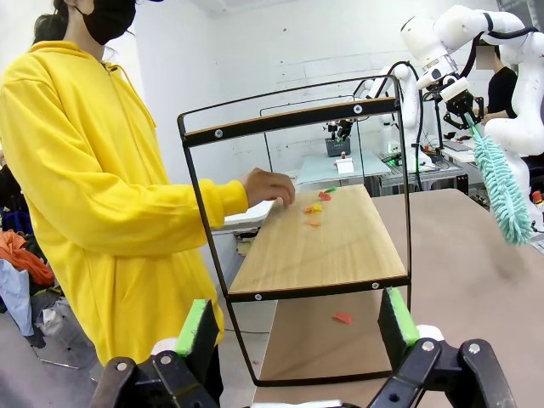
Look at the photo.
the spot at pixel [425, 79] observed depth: 23.2 inches
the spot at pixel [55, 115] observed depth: 12.7 inches
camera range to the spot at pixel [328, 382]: 14.6 inches
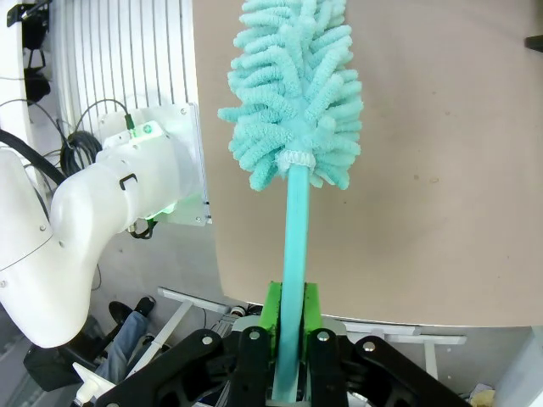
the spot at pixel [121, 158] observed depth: 16.3 inches
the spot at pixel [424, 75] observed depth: 10.5 inches
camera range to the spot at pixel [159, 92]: 19.1 inches
